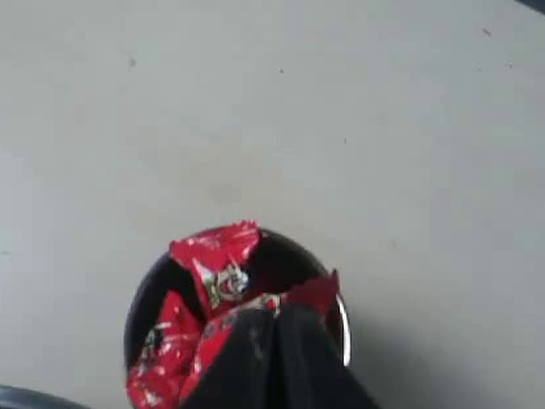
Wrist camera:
Input: Check if the surface at 331,399 is closer to camera than the surface at 520,119.
1) Yes
2) No
Output: 1
Input: The surface at 171,113 is further than the surface at 281,271 by how much?
1) 9.4cm
2) 4.4cm
3) 44.5cm
4) 20.5cm
Output: 1
Input: How far does the surface at 408,310 lie from the point of view of this shot?
1) 19.0cm
2) 37.4cm
3) 13.5cm
4) 26.6cm
Output: 4
